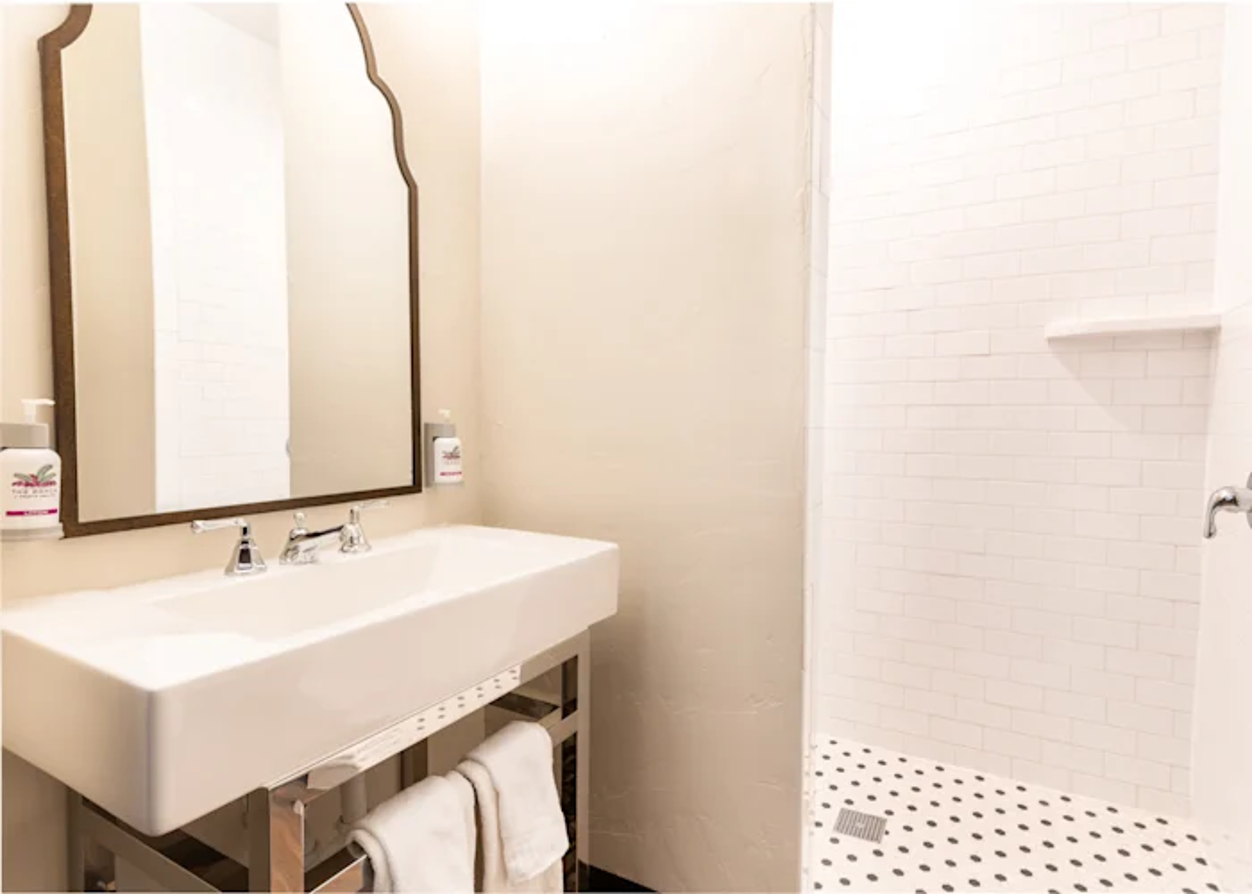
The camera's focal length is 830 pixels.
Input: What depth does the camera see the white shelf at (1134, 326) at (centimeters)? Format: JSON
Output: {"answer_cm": 204}
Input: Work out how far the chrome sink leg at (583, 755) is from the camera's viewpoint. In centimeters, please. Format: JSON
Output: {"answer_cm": 154}
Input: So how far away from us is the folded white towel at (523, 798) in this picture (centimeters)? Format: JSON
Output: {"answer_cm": 133}
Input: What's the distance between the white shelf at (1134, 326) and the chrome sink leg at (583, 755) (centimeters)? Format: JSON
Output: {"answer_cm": 167}
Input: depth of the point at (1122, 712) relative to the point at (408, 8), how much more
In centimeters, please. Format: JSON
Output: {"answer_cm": 50}
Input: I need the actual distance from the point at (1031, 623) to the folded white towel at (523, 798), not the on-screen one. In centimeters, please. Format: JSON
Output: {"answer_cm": 158}
